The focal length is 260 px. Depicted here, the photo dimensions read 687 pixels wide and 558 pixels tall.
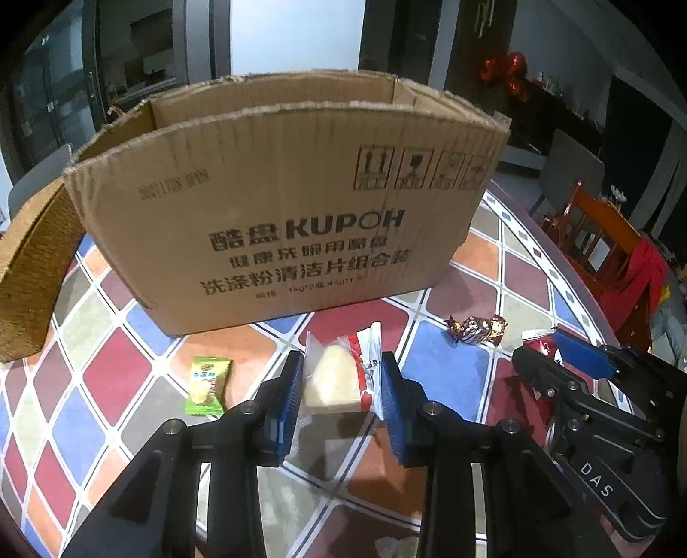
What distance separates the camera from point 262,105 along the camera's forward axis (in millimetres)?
177

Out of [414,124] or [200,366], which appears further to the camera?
[200,366]

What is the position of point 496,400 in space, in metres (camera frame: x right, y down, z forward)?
(0.119, 0.083, 0.164)

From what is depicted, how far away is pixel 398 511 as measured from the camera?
0.386ft

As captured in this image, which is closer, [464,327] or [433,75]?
[464,327]

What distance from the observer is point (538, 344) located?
126 millimetres

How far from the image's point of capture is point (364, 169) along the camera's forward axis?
108 millimetres

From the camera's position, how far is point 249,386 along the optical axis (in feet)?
0.53

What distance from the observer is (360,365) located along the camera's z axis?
113mm

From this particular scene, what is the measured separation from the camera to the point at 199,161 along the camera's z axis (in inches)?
3.22

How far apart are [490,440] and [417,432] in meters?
0.02

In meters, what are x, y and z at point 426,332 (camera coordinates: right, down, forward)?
(0.067, 0.031, 0.198)

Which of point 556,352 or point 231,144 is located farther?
point 556,352

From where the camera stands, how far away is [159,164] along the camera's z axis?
2.97 inches

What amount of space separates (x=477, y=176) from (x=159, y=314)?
0.21 m

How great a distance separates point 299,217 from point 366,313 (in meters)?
0.11

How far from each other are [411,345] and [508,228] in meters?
0.24

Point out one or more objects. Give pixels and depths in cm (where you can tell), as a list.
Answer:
- clear-wrapped pastry (333, 380)
- gold-wrapped candy (475, 329): 18.2 cm
- cardboard box (275, 206): 11.2 cm
- green candy (208, 386): 14.5 cm
